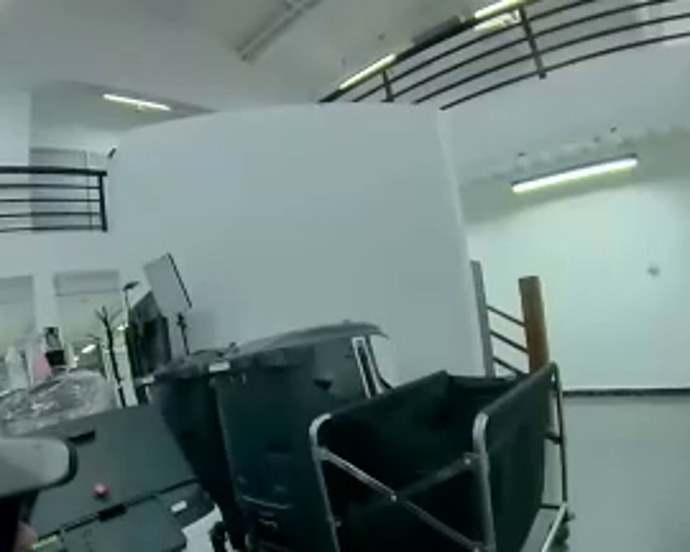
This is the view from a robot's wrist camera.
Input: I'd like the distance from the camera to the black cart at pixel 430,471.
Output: ~2.6 feet
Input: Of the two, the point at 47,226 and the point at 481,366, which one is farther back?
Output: The point at 47,226
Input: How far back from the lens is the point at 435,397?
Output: ~4.9 feet
